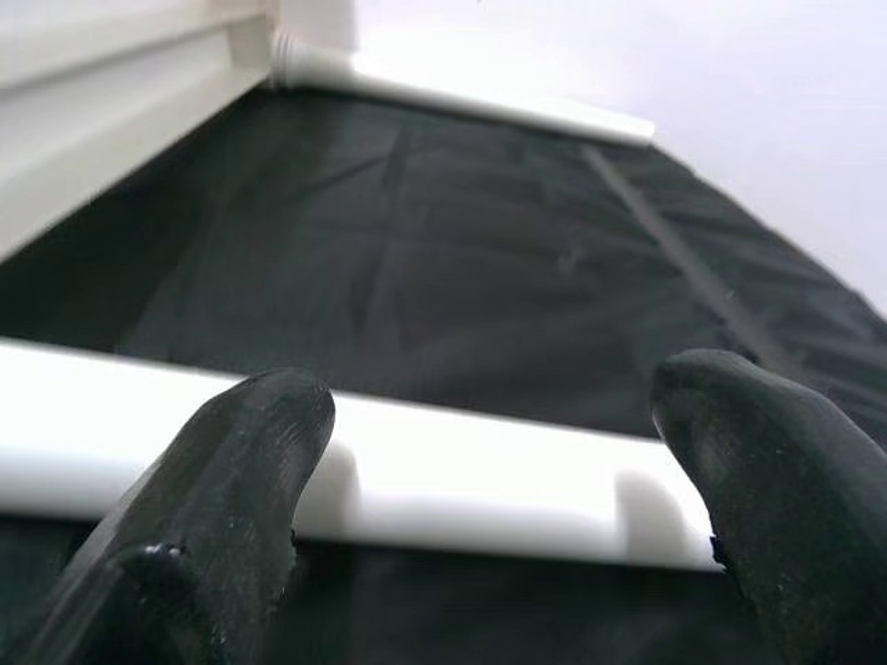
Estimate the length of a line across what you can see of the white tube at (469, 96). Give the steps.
Actual size ≈ 35.6 cm
Endpoints: (272, 56), (651, 134)
Size in the image = √((651 - 272)² + (134 - 56)²) = 387 px
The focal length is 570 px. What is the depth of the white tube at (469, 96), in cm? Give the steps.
Distance from the camera = focal length × actual size / size in the image = 570 × 35.6 / 387 = 52.4 cm
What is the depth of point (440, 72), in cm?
54.3
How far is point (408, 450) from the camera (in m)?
0.124
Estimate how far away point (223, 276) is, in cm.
21.7
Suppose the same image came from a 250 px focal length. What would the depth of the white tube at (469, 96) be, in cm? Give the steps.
Distance from the camera = focal length × actual size / size in the image = 250 × 35.6 / 387 = 23.0 cm
